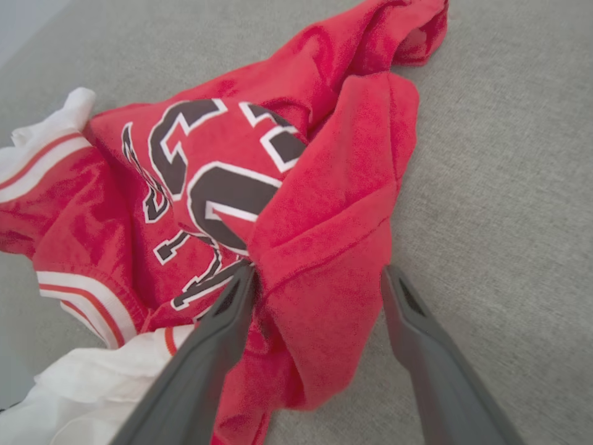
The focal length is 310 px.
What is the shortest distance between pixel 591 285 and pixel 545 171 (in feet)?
0.206

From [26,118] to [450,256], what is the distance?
40.6 centimetres

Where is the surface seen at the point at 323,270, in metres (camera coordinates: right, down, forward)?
(0.010, 0.017, 0.107)

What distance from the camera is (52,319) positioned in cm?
22.3

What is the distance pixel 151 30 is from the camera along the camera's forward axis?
0.315 metres

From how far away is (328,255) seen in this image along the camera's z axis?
0.106m

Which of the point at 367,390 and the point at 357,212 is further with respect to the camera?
the point at 367,390

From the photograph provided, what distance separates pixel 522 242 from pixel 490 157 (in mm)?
52

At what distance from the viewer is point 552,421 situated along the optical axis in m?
0.113

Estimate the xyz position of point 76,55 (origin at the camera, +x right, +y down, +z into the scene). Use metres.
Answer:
(-0.233, -0.176, 0.340)

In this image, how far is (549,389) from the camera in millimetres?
118

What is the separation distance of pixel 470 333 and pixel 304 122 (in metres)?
0.125

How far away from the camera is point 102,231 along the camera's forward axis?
18.6cm

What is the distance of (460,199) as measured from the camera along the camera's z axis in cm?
16.1

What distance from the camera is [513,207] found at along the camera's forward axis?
0.499ft

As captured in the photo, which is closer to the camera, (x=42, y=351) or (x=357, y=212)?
(x=357, y=212)

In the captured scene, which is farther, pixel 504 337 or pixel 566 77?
pixel 566 77

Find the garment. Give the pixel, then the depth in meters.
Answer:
[207,179], 0.119 meters
